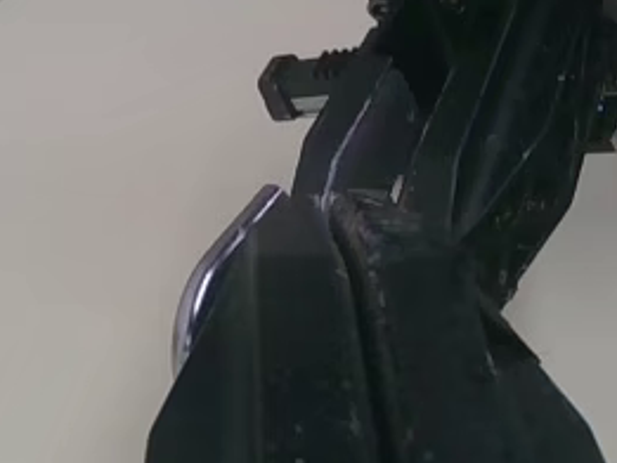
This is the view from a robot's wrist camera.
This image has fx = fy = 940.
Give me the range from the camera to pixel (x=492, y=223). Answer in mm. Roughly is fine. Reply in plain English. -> It's about 124 mm away.
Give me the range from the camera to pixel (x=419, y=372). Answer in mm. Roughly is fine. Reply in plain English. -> It's about 68 mm away.
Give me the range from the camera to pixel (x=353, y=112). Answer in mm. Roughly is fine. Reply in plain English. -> It's about 142 mm away.
